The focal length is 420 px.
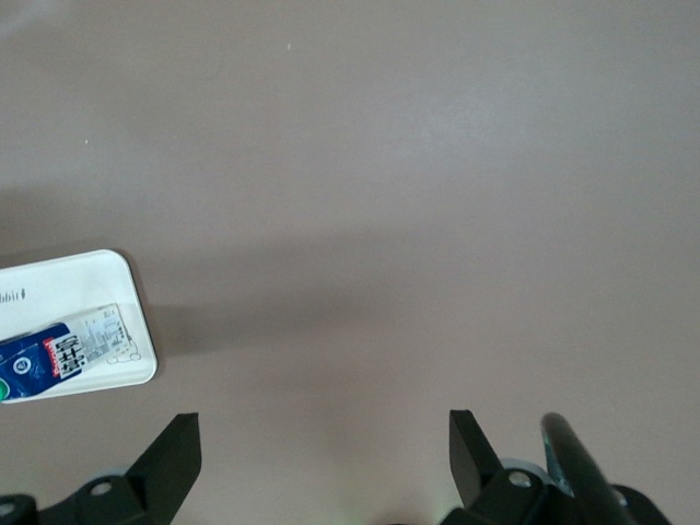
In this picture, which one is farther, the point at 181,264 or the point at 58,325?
the point at 181,264

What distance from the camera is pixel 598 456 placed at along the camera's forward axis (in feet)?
2.100

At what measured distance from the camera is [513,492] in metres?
0.100

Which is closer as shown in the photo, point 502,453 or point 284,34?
point 284,34

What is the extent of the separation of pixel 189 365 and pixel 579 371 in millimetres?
592

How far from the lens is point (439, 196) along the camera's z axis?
58.2 centimetres

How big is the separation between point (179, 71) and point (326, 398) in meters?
0.520

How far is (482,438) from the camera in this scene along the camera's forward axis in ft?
0.416

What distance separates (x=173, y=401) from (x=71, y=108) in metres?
0.468

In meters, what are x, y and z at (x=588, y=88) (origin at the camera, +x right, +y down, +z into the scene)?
(0.303, -0.226, 0.537)

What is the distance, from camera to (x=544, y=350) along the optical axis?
61.3 cm

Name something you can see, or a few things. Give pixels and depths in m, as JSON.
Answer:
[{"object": "milk", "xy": [49, 361], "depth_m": 0.508}, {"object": "beige tray", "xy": [77, 279], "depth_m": 0.649}]

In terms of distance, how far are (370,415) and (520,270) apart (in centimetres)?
31.4

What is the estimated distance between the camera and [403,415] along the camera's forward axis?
654mm

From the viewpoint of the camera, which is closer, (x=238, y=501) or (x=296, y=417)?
(x=296, y=417)

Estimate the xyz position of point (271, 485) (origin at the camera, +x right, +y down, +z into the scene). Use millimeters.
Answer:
(-135, 369, 702)

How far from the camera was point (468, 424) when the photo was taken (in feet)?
0.440

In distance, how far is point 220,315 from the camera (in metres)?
0.646
